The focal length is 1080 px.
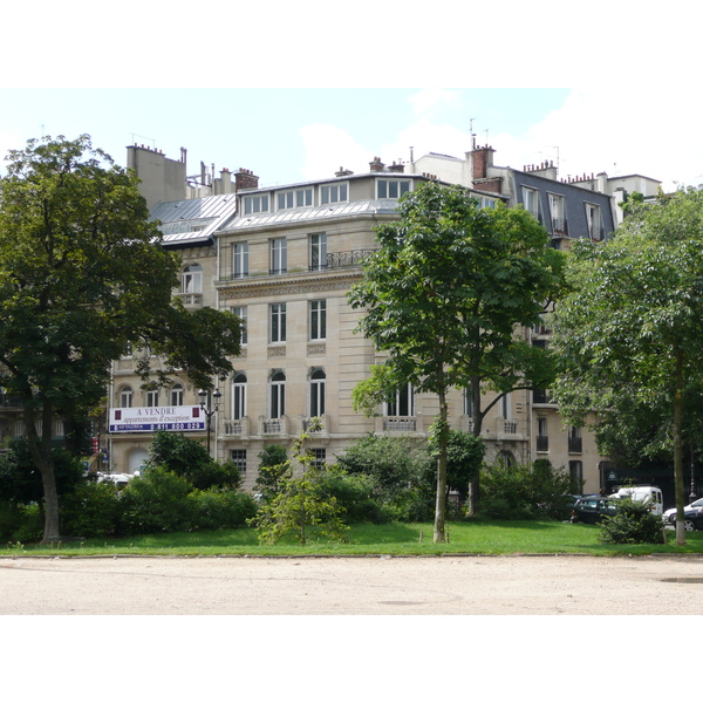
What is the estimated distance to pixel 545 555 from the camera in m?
23.5

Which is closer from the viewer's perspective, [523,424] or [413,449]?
[413,449]

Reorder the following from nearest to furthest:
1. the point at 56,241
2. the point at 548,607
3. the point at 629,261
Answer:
the point at 548,607, the point at 629,261, the point at 56,241

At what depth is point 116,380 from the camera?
62.5 m

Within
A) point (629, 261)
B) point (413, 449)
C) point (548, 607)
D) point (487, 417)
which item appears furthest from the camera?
point (487, 417)

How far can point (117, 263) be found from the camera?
31016 millimetres

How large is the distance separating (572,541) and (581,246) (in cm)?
844

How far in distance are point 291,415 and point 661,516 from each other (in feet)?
100

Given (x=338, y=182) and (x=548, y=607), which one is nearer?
(x=548, y=607)

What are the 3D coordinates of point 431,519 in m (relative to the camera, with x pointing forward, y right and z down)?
(37.41, 2.79, 5.84)

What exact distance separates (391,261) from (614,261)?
542 cm

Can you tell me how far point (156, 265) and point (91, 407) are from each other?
16.7ft

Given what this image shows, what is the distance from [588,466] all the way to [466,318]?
126ft

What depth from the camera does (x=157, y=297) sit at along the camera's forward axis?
33500mm

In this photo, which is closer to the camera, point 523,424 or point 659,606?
point 659,606

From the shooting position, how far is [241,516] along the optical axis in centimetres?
3381

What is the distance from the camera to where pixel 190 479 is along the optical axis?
38656 mm

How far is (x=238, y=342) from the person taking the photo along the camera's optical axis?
1426 inches

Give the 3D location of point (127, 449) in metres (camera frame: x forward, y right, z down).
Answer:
(61.38, -12.80, 5.58)

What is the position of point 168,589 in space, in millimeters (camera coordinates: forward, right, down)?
(15805, -2693, 3502)

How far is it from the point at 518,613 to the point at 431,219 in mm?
15190

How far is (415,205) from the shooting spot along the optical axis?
2692cm

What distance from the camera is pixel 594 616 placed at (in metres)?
12.5
